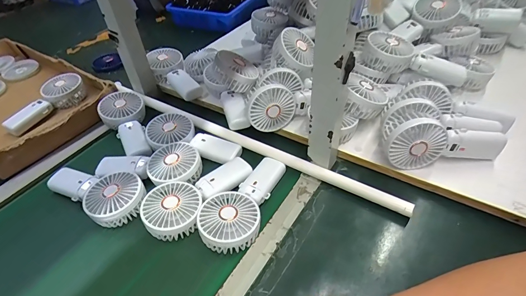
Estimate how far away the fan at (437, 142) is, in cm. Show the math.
Endpoints: (383, 150), (505, 135)
True size ≈ 18.8 cm
Apparent size = √((505 − 383)² + (150 − 135)²) = 123 px
Focal length ≈ 310 px
Distance from the camera = focal length × true size / apparent size = 310 × 18.8 / 123 = 47.4 cm
